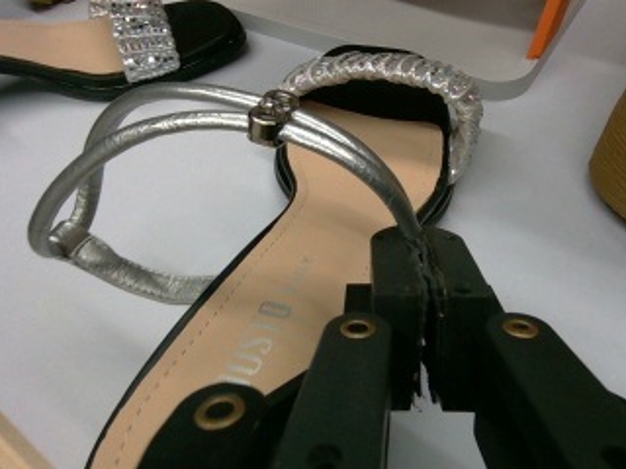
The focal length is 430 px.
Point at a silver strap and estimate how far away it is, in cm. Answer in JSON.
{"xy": [143, 38], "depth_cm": 23.8}
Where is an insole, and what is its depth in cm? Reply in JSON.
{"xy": [247, 341], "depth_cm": 10.3}
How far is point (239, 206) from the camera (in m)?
0.20
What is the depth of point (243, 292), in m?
0.12
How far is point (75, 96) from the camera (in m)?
0.26
